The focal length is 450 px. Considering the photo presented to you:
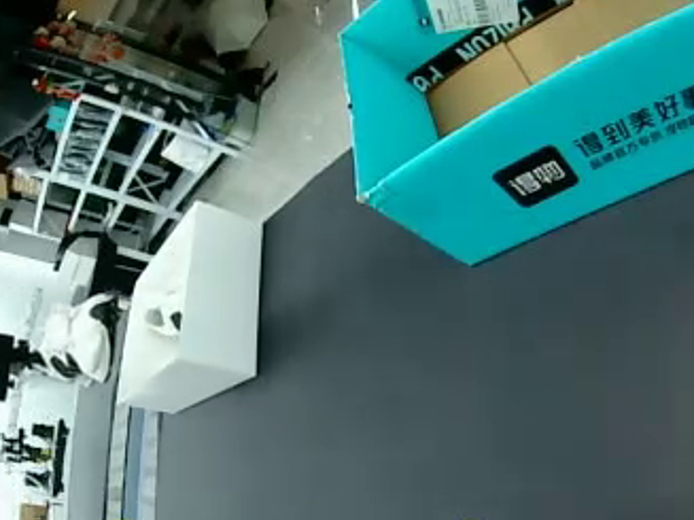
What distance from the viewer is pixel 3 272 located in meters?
3.65

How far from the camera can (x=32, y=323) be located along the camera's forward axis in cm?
343.5

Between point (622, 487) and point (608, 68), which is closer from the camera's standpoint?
point (608, 68)

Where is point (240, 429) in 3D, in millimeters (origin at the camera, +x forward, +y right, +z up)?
(682, -175, -277)

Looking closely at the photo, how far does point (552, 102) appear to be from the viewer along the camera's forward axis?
267 millimetres

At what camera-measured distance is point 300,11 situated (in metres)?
3.78

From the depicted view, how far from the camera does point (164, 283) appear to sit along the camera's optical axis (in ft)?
3.04

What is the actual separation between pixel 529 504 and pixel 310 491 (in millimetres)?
299

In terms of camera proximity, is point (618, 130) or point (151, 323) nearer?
point (618, 130)

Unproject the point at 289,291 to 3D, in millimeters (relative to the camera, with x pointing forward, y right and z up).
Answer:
(703, -90, -50)

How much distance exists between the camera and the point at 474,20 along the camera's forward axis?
0.48m

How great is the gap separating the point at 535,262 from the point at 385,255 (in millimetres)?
210

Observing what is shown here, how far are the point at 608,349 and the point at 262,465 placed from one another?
1.674 feet

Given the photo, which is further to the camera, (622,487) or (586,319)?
(586,319)

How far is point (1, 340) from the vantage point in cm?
58.7

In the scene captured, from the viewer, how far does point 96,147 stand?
10.975 ft

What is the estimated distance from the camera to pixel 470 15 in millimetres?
478

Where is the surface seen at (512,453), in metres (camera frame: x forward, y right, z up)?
(0.339, 0.147, -0.157)

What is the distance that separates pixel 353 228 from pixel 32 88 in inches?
132.46

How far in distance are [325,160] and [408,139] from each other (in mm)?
2021

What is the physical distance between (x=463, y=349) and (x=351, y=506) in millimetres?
221

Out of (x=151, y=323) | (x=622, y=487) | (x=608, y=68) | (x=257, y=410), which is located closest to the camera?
(x=608, y=68)

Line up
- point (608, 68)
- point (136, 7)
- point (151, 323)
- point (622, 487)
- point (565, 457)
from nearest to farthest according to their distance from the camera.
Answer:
point (608, 68) → point (622, 487) → point (565, 457) → point (151, 323) → point (136, 7)
